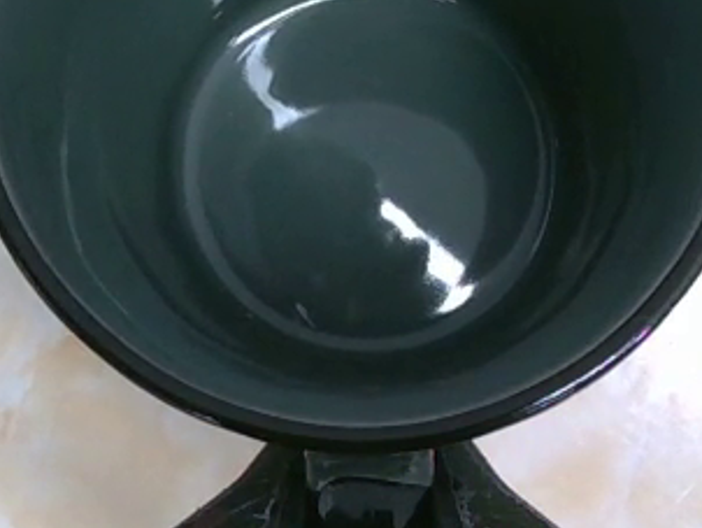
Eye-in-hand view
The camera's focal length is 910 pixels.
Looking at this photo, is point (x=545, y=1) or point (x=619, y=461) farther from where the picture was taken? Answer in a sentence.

It's point (x=619, y=461).

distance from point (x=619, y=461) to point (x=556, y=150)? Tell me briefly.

8.7 centimeters

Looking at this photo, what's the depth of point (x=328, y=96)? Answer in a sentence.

Point (x=328, y=96) sits about 14.3 centimeters away.

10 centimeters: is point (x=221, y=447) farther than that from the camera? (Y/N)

Y

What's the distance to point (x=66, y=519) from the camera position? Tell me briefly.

Roughly 20.4 centimeters from the viewpoint.

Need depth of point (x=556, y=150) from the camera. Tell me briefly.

13.9 centimeters from the camera.

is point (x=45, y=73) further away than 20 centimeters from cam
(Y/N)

N

